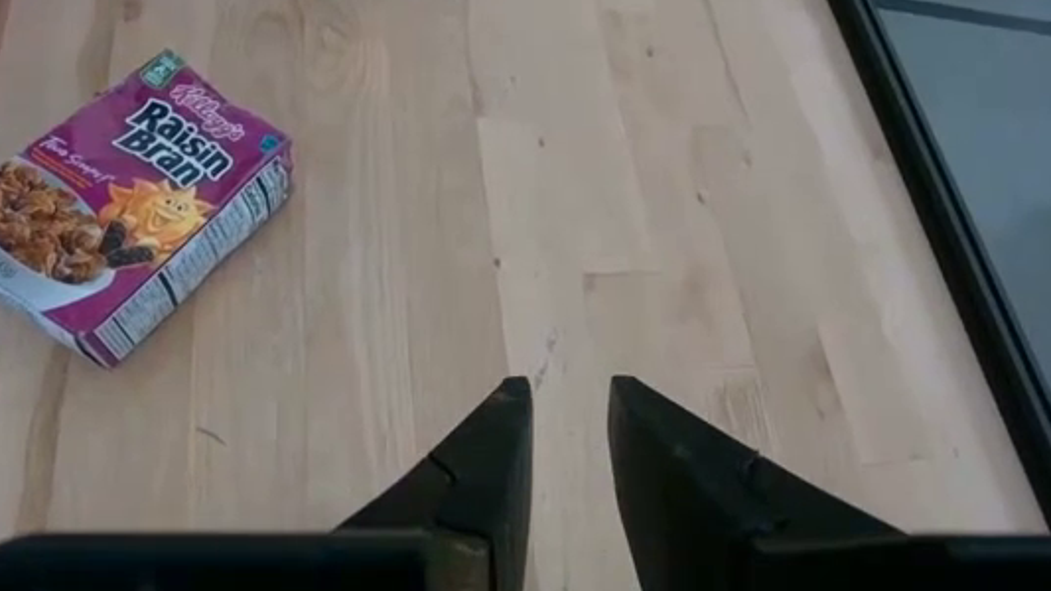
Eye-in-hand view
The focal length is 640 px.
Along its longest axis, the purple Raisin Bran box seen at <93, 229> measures 11.6cm.
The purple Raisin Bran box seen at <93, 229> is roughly 8.1cm across.
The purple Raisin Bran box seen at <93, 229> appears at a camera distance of 23.9cm.
